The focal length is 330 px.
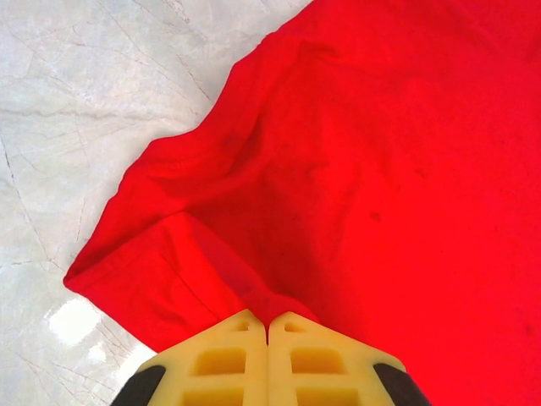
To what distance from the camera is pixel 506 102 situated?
274 millimetres

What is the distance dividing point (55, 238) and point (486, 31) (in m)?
0.36

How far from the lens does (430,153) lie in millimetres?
261

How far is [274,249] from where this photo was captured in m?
0.24

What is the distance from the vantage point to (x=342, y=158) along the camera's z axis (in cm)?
24.7

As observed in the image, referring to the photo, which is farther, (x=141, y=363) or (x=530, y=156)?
(x=530, y=156)

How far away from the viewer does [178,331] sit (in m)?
0.22

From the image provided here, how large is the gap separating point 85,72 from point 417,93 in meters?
0.25

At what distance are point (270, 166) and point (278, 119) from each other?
3.4 cm

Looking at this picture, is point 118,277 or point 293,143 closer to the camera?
point 118,277

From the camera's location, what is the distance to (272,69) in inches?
9.09

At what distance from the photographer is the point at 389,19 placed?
0.26 meters

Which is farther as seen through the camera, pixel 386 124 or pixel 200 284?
pixel 386 124

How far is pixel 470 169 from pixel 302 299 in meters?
0.17

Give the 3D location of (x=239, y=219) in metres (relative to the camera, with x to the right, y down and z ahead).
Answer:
(-0.022, 0.012, 0.236)

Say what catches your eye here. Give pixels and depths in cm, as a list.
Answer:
- red t-shirt (355, 161): 24.9 cm

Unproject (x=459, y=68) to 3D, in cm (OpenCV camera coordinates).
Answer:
(15.2, -10.8, 26.8)

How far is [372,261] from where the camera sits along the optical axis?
24.9cm
